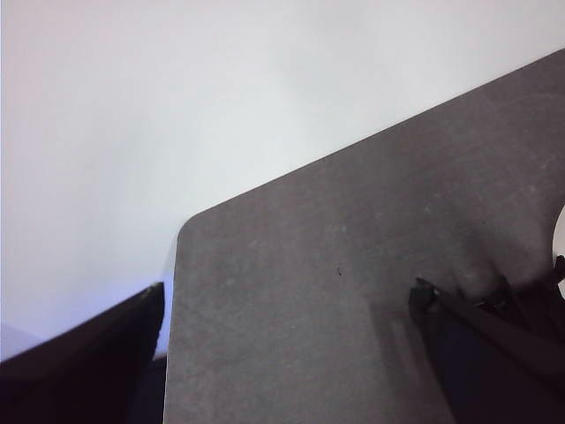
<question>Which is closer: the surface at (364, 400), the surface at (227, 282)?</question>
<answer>surface at (364, 400)</answer>
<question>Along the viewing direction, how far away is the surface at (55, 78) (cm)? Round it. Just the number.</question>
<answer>66</answer>
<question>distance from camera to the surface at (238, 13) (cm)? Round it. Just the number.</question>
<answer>62</answer>
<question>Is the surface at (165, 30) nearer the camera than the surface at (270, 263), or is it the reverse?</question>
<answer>surface at (165, 30)</answer>
